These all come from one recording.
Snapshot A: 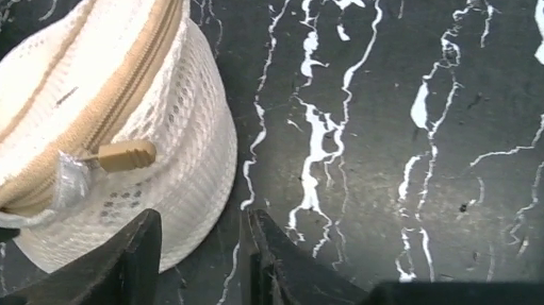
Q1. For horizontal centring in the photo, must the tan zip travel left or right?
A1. Right

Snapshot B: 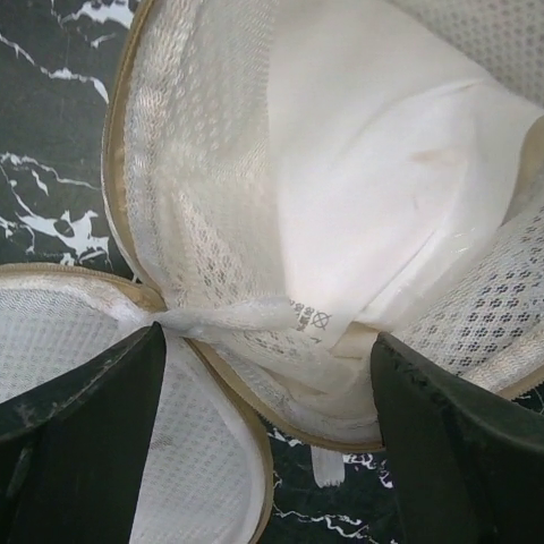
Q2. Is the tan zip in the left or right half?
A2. Right

